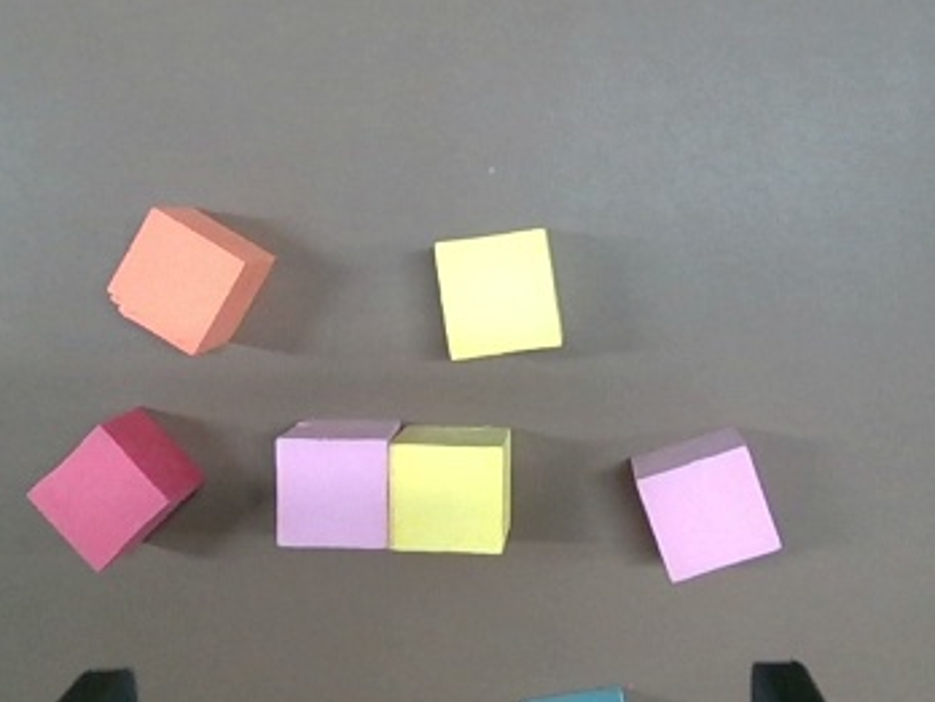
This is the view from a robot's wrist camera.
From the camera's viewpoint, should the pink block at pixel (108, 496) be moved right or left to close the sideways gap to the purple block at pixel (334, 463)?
right

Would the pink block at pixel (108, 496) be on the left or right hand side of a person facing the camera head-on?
right

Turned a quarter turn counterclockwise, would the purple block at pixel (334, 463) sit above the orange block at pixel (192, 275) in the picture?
yes

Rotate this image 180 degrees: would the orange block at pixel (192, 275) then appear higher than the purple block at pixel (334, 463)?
no

